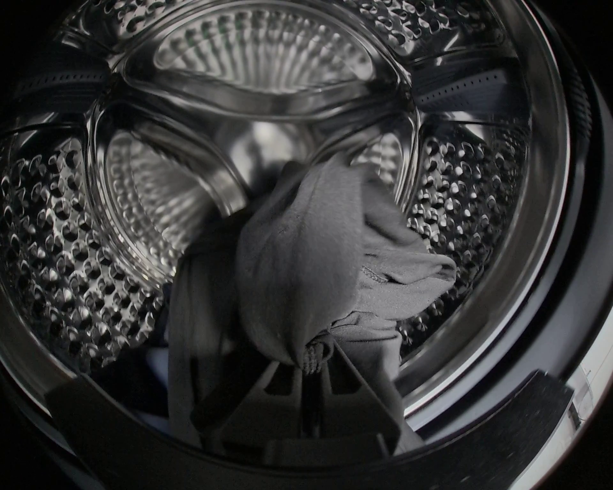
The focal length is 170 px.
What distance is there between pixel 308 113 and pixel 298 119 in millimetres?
15

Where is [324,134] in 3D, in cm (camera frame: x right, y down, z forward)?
(2.3, -12.8, 17.0)

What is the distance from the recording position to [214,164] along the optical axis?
16.0cm

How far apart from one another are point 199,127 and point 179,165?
5.1cm

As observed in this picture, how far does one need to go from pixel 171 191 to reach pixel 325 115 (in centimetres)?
20.3

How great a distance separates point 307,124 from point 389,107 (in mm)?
145

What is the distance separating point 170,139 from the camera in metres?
0.135

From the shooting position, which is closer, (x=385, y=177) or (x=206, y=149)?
(x=206, y=149)

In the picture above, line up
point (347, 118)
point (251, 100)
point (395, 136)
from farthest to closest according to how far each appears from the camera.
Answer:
point (395, 136), point (347, 118), point (251, 100)

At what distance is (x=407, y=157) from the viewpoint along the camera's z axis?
24.0 centimetres

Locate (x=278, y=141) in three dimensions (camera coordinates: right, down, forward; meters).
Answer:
(-0.029, -0.111, 0.159)

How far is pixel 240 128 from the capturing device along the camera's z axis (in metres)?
0.145

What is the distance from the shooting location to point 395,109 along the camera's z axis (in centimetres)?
18.9

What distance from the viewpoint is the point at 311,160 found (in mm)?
176

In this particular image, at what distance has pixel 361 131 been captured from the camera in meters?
0.189

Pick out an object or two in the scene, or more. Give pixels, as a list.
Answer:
- garment (307,255)
- steel drum (64,255)

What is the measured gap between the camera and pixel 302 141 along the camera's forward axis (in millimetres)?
166

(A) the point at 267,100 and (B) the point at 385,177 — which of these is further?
(B) the point at 385,177
